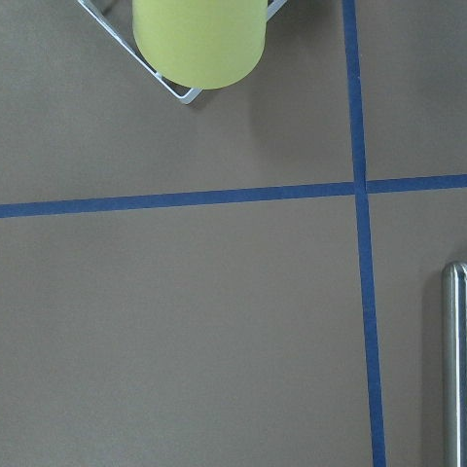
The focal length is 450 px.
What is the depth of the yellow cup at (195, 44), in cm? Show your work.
Real size ≈ 6.9 cm
Edges: (137, 44), (264, 44)
Apparent size = 264 - 137 = 127 px
Depth = focal length * real size / apparent size = 450 * 6.9 / 127 = 24.4 cm
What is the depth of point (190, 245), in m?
0.34
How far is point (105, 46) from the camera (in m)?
0.34
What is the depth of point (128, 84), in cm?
34.4
